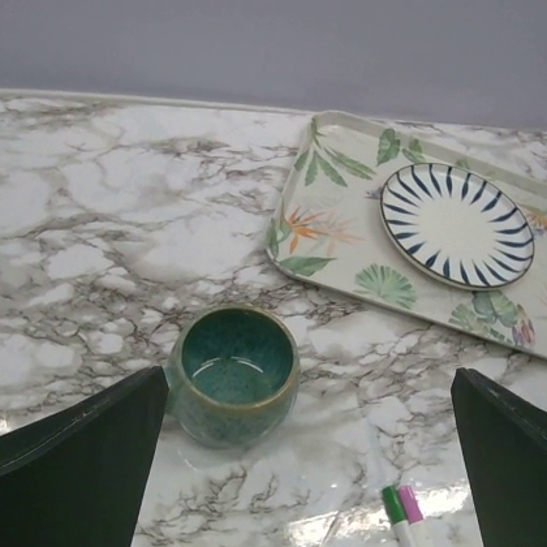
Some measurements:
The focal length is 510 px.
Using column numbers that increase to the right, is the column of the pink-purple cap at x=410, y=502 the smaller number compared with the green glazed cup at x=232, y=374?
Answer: no
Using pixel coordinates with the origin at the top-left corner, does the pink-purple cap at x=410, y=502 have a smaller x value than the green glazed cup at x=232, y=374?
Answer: no
